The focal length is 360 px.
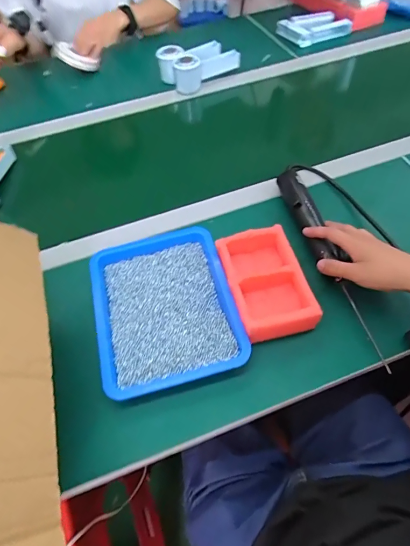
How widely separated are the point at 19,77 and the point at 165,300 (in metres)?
0.753

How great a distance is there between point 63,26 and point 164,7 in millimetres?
293

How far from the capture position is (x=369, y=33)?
1.019m

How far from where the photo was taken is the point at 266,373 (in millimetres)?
445

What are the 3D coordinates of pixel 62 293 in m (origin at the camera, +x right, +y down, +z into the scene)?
(-0.206, 0.029, 0.527)

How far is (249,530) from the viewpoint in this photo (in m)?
0.400

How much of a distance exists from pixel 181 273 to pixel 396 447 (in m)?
0.358

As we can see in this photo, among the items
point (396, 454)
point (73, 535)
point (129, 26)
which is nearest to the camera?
point (396, 454)

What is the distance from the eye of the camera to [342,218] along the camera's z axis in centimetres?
59.9

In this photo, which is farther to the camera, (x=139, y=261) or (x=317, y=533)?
(x=139, y=261)

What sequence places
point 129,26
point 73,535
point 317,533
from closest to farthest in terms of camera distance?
point 317,533
point 73,535
point 129,26

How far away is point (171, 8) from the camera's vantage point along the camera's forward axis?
105.1 cm

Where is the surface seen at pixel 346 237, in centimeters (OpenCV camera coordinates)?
(18.1, -4.5, 46.7)

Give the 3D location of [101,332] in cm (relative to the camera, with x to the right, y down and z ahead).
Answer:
(-13.1, 7.5, 45.9)

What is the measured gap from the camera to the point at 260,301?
46.5 centimetres

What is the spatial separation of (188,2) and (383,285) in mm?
2351

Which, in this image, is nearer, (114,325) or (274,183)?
(114,325)

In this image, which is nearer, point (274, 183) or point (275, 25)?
point (274, 183)

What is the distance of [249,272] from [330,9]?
0.936 m

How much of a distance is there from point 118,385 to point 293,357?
0.213 metres

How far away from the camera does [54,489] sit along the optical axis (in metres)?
0.292

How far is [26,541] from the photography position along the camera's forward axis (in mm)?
258

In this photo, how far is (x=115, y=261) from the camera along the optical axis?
21.09 inches
